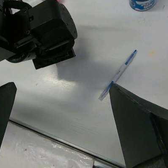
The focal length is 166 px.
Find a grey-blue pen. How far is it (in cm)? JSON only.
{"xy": [118, 74], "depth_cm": 38.6}
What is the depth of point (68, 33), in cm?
23.7
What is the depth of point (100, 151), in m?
0.355
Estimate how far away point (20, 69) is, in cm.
49.9
